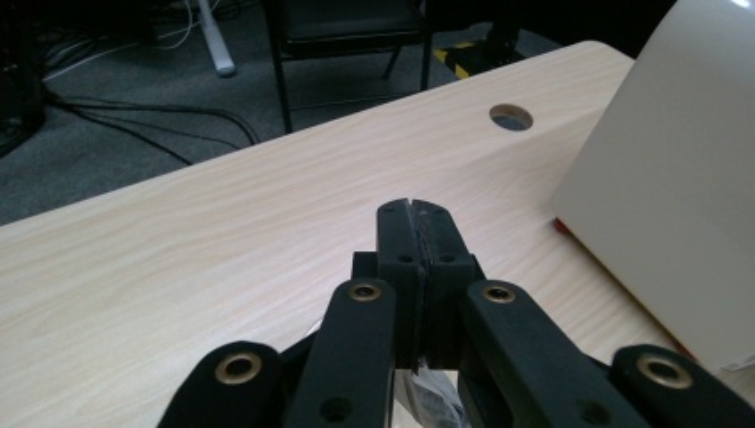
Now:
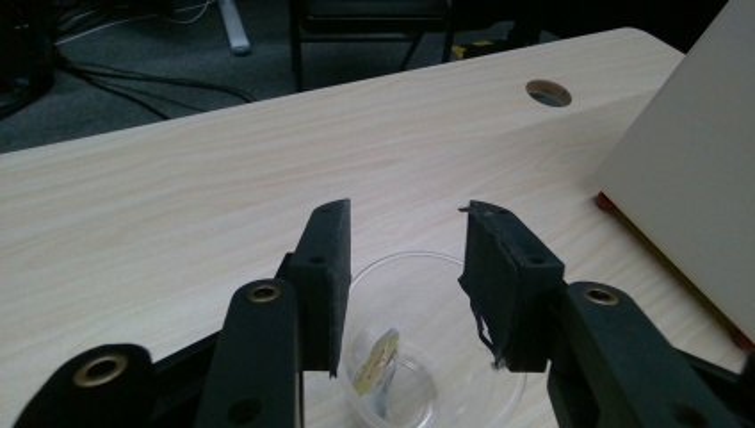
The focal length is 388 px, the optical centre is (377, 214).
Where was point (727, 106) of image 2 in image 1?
[646, 148]
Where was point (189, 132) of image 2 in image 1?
[174, 189]
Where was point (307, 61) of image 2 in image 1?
[291, 80]
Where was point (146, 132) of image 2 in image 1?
[134, 192]
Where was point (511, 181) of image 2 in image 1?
[475, 211]
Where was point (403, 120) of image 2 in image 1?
[373, 158]
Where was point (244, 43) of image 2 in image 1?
[229, 65]
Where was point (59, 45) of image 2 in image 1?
[48, 81]
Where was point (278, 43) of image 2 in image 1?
[263, 61]
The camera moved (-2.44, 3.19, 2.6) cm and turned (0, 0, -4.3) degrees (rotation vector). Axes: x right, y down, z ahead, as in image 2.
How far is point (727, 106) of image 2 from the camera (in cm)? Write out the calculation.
In image 1: (646, 148)
Lens distortion: small
Corrected for the turn = (646, 148) rotated by (0, 0, 4.3) degrees = (650, 168)
Shift in x = 650 - 727 = -77 px
Pixels from centre = 650 - 377 = 273 px
Depth = (focal length * move right - pixels from centre * move ahead) / shift = (388 * (-2.44) - 273 * 2.6) / (-77) = (-946.72 - 709.8) / (-77) = -1656.52 / (-77) = 21.5 cm
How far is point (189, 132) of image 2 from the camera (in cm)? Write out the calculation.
In image 1: (174, 189)
Lens distortion: small
Corrected for the turn = (174, 189) rotated by (0, 0, 4.3) degrees = (176, 174)
Shift in y = 174 - 132 = 42 px
Pixels from centre = 174 - 214 = -40 px
Depth = (focal length * move down - pixels from centre * move ahead) / shift = (388 * 3.19 - (-40) * 2.6) / 42 = (1237.72 - (-104)) / 42 = 1341.72 / 42 = 31.9 cm
